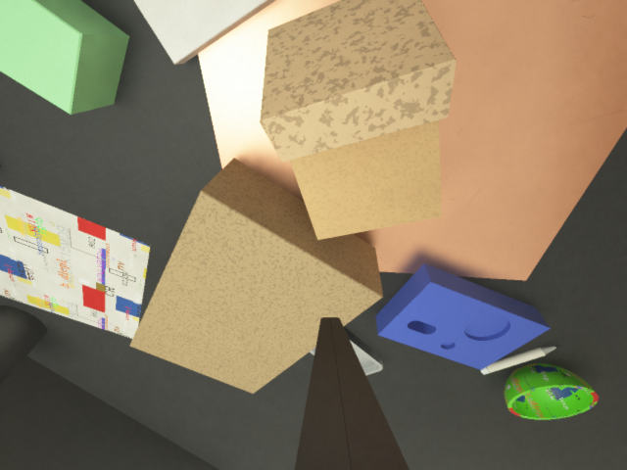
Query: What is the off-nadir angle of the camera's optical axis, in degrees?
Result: approximately 36 deg
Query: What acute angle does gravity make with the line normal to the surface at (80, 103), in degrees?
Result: approximately 90 deg
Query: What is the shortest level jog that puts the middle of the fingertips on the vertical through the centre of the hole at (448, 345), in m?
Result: approximately 0.219 m
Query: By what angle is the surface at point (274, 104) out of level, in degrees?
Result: approximately 64 deg
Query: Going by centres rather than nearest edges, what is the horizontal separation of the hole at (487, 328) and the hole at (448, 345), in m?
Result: approximately 0.045 m
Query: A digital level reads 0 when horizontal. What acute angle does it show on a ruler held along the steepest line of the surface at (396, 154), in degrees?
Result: approximately 0 deg
